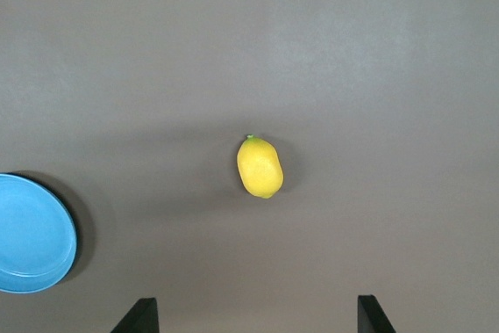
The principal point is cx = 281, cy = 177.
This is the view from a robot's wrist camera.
Estimate the offset from the camera to the lemon in mm, expressed along x right, y down, z forward. Answer: (-28, -11, 463)
